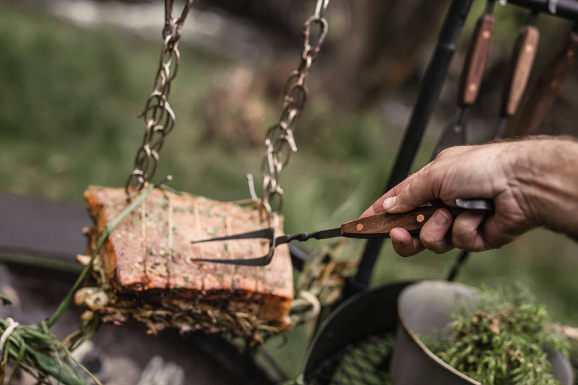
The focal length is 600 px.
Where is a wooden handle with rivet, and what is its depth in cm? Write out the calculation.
Pixel: (409, 219)
Endpoints: (341, 232), (492, 201)
Size in the image = √((492 - 341)² + (232 - 201)²) = 154 px
True size ≈ 15.5 cm
Depth = focal length · true size / size in the image = 600 · 15.5 / 154 = 60.4 cm
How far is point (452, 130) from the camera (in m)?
0.890
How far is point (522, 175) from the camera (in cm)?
54.5
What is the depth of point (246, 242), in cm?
83.5
